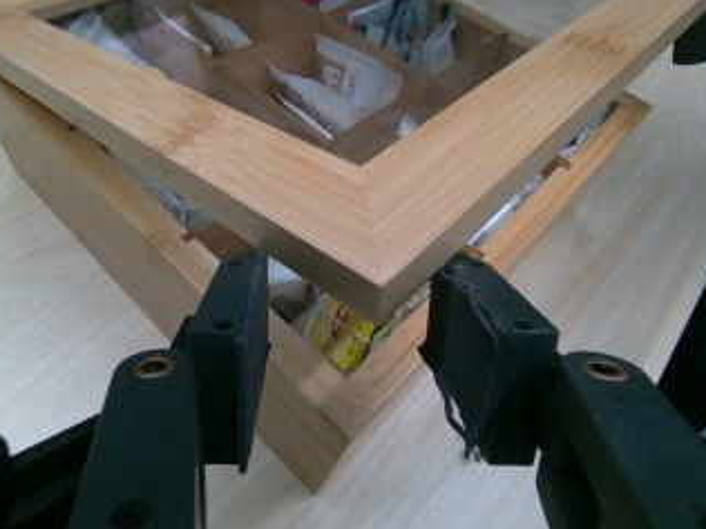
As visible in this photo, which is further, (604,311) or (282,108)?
(604,311)

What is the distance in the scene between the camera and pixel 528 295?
261 millimetres

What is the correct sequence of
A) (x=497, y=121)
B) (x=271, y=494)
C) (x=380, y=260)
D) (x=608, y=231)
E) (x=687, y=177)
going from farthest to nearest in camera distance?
(x=687, y=177) > (x=608, y=231) > (x=271, y=494) > (x=497, y=121) > (x=380, y=260)

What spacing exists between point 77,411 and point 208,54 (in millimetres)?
163

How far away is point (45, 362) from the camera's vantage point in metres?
0.193

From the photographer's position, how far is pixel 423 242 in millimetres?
89

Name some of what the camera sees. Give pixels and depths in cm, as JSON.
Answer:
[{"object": "yellow tea bag", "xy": [338, 329], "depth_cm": 16.2}]

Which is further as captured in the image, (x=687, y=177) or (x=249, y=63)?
(x=687, y=177)

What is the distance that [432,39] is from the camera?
26.2 centimetres

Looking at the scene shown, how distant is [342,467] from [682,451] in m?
0.152

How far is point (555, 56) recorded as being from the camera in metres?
0.160

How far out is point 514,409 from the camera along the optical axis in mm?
78

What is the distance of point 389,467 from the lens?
0.642 feet

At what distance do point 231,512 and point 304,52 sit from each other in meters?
0.210

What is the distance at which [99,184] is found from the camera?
0.522ft

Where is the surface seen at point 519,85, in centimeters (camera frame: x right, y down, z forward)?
(4.7, -5.1, 14.3)

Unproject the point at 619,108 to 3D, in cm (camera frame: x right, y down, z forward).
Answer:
(12.6, -7.5, 24.2)

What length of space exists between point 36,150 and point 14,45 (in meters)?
0.042
